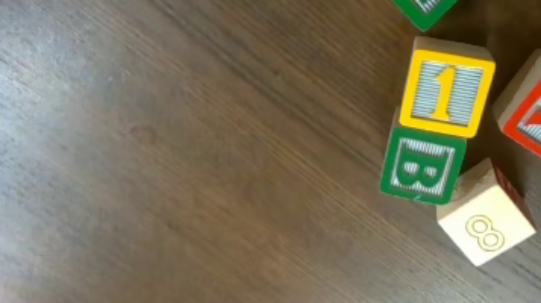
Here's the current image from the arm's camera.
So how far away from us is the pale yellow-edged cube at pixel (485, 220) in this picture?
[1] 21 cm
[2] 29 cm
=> 1
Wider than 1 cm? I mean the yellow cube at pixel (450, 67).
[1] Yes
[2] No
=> 1
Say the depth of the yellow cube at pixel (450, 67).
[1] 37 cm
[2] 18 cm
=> 2
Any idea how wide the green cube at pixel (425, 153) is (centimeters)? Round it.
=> 3 cm
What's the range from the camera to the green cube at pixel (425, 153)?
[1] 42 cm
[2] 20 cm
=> 2
